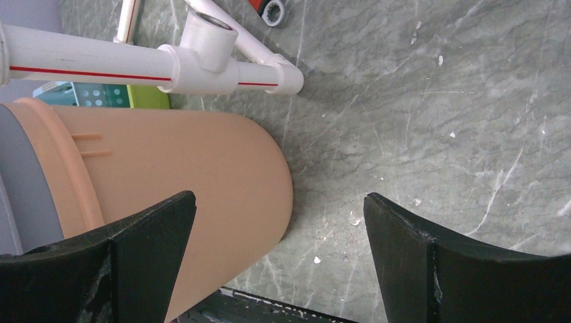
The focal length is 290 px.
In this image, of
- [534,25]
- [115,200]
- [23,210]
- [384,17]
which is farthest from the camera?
[384,17]

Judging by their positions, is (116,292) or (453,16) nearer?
(116,292)

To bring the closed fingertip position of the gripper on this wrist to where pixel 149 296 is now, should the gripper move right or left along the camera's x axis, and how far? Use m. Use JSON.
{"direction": "left", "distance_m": 0.044}

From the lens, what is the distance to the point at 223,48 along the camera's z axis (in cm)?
21.6

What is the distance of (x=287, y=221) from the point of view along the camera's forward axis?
14.50 inches

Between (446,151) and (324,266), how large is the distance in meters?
0.201

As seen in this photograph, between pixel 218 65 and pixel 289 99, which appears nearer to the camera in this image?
pixel 218 65

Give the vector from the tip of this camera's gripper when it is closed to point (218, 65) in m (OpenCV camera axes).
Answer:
(-0.049, -0.091, 0.073)

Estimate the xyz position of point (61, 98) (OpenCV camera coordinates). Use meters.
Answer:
(-0.403, -0.108, 0.508)

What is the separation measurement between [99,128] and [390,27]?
26.9 cm

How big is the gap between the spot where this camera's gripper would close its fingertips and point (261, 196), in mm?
173

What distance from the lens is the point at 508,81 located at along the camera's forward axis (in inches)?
9.21

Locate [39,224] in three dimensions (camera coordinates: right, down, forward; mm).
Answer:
(-138, 35, 158)

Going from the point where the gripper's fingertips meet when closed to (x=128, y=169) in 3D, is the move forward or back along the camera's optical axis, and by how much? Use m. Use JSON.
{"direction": "forward", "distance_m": 0.061}

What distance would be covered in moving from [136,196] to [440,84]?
0.269m

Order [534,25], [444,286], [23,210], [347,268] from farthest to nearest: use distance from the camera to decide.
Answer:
[347,268], [534,25], [23,210], [444,286]

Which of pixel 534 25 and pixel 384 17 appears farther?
pixel 384 17

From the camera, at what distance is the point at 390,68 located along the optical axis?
0.286m

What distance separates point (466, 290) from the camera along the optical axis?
0.207ft

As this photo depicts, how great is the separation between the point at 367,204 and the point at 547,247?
7.87 inches

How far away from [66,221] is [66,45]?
98 millimetres

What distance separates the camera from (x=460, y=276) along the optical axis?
2.57 inches

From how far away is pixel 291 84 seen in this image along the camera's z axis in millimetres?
320

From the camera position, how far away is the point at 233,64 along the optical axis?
24.6 centimetres

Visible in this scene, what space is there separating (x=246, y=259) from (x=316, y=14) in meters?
0.281

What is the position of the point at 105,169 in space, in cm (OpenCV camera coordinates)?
(-12.5, 0.7, 19.6)

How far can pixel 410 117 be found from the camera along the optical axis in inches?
11.10
